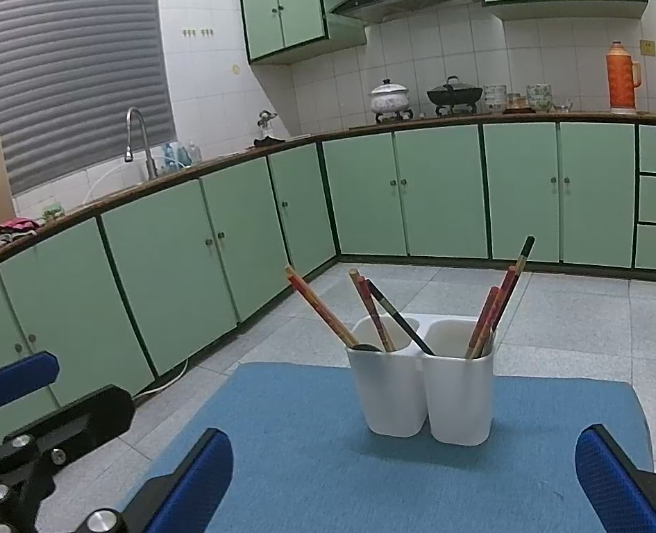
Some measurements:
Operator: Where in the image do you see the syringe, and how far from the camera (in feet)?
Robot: I can't see the syringe here.
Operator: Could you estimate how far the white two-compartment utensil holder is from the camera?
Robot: 1.4 feet
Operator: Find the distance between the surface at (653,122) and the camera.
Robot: 4.5 feet
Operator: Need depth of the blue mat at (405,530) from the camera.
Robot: 1.1 feet
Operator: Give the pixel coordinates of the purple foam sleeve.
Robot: I'd need a view that shows the purple foam sleeve, and this one doesn't.
